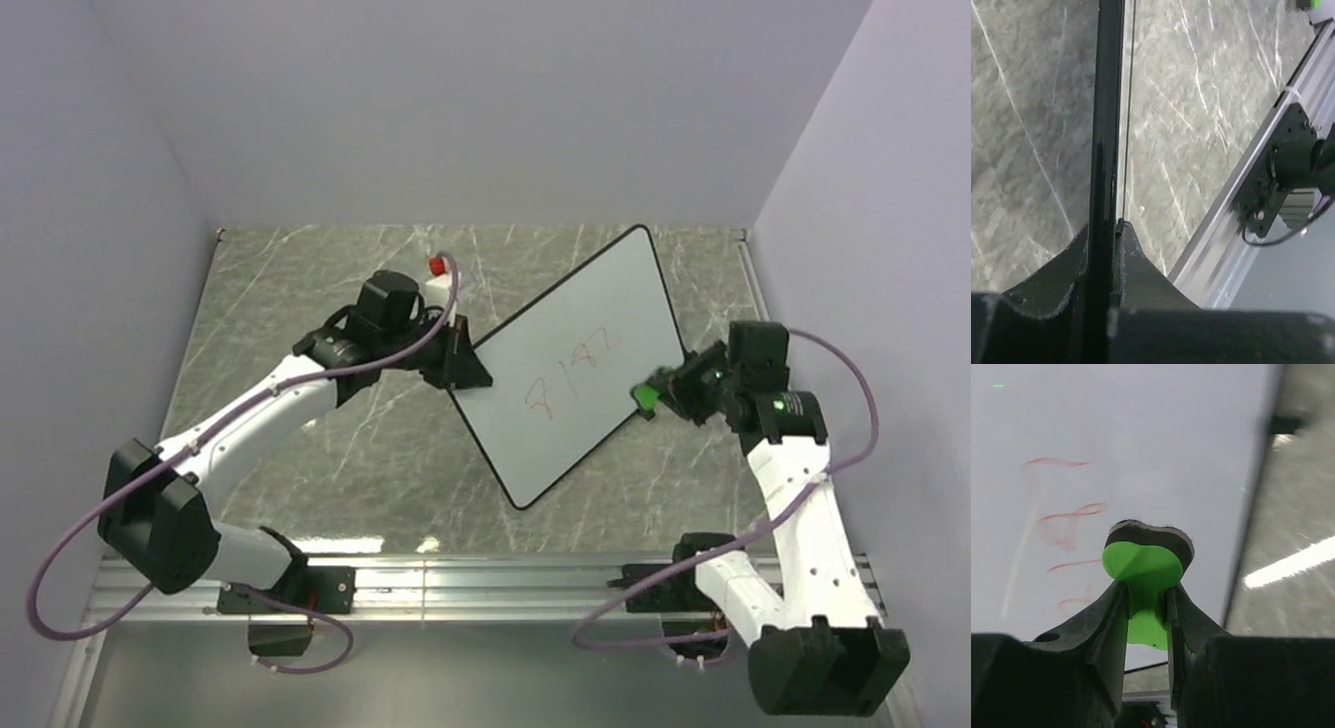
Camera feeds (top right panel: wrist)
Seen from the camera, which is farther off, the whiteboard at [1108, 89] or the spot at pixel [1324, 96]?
Comparing how far the whiteboard at [1108, 89] and the spot at pixel [1324, 96] are from the camera, the farther is the spot at pixel [1324, 96].
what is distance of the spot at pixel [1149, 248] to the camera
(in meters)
Seen from the camera, the spot at pixel [1149, 248] lies at a depth of 0.411 m.
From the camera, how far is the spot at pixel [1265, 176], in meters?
The spot at pixel [1265, 176] is at a depth of 0.515 m.
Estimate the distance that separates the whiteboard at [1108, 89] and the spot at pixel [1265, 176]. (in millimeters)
As the crow flies, the whiteboard at [1108, 89] to the spot at pixel [1265, 176] is 451 mm.
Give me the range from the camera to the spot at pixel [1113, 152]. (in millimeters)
The depth of the spot at pixel [1113, 152] is 95 mm.
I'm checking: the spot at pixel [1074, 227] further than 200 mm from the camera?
yes
